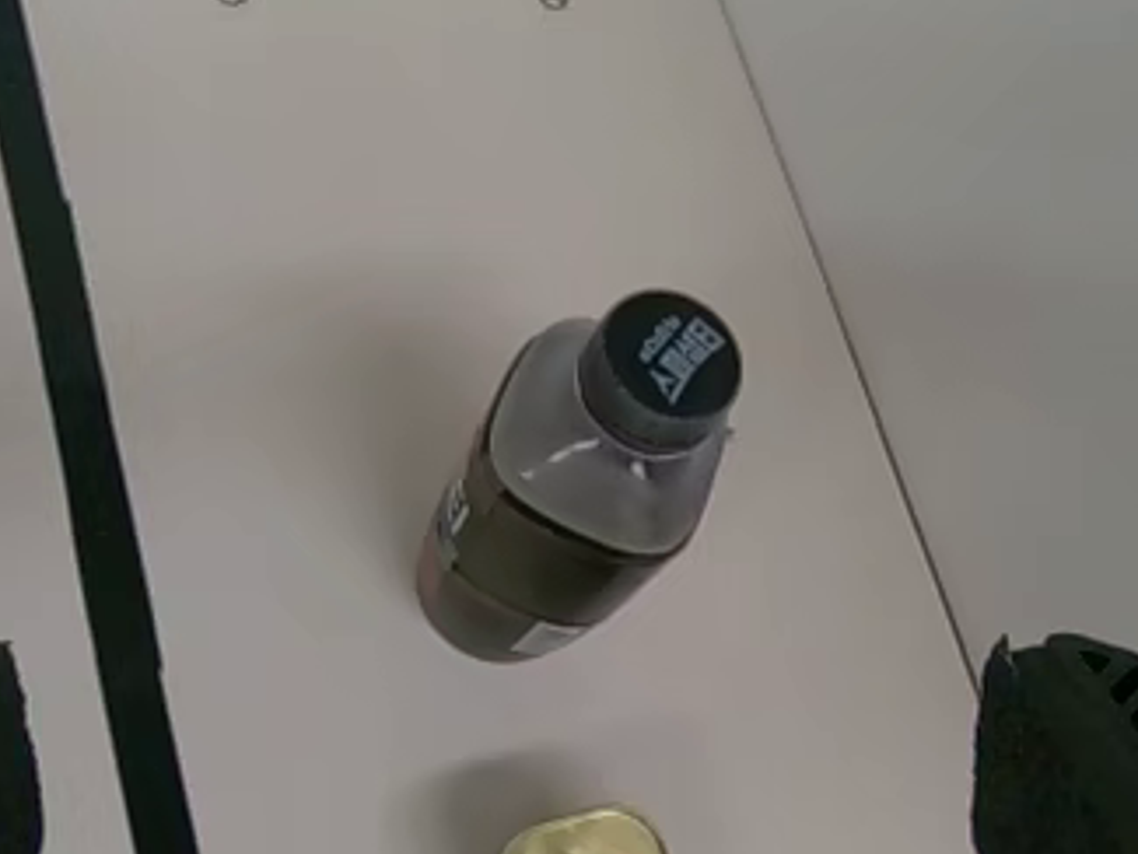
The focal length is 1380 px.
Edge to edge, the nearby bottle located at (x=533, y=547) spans seven centimetres.
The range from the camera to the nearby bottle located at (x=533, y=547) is thirty-nine centimetres.
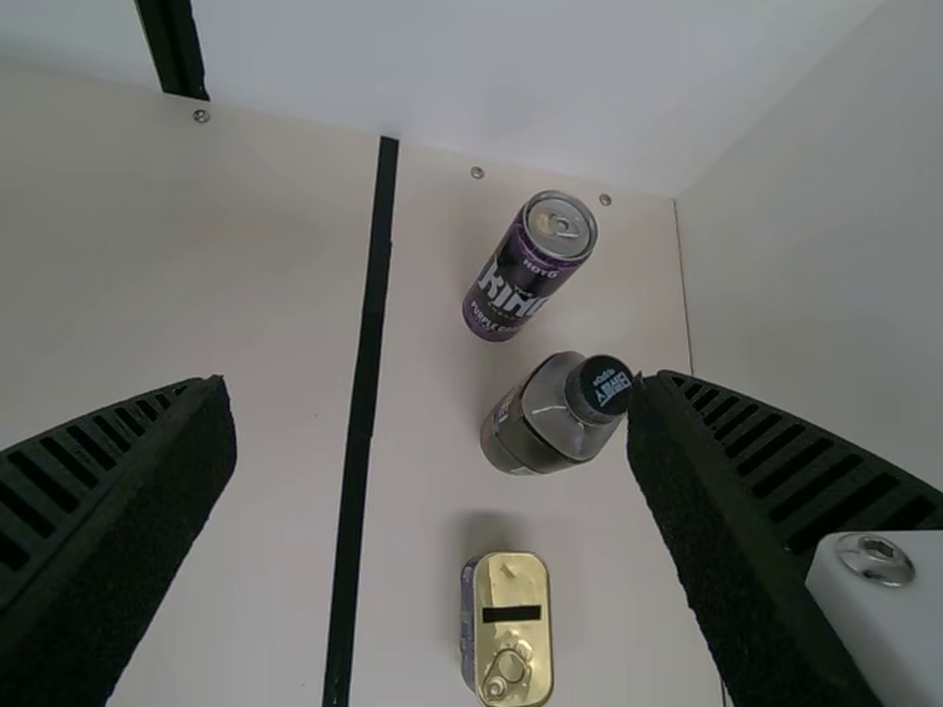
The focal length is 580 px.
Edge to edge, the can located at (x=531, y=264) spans five centimetres.
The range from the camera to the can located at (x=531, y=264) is forty centimetres.
